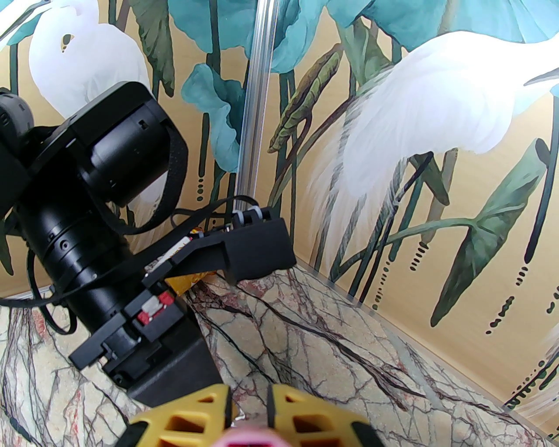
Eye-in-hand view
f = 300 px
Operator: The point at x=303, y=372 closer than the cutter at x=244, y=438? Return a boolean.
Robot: False
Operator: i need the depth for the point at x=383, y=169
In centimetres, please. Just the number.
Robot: 44.6
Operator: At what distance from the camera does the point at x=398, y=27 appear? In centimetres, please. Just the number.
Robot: 33.7
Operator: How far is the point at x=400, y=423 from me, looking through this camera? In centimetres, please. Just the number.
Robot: 28.9
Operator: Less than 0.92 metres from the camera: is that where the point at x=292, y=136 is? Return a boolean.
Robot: True
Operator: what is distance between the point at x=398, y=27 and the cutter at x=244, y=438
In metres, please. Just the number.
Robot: 0.524
